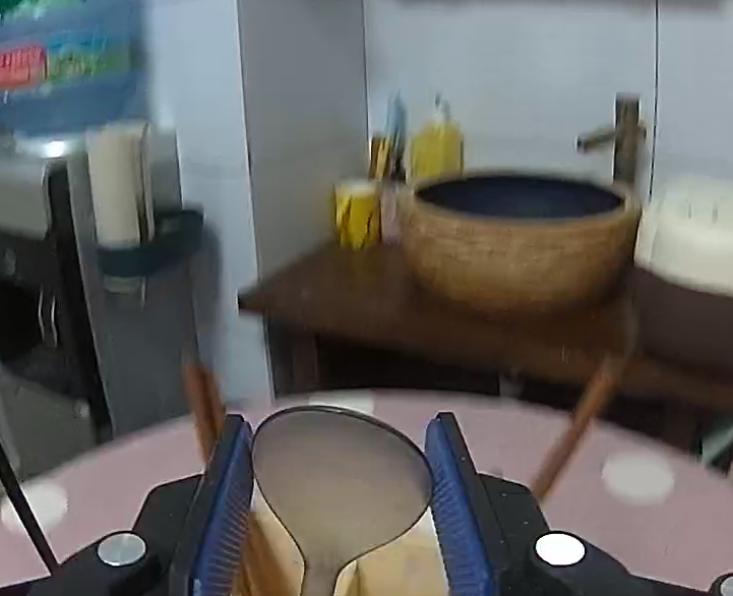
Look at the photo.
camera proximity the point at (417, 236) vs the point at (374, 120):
The point at (417, 236)
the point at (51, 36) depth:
80.1 centimeters
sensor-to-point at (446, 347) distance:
83.9 centimeters
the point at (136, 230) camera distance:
86.7 centimeters
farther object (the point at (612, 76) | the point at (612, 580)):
The point at (612, 76)
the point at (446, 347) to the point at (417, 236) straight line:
16.2 centimeters
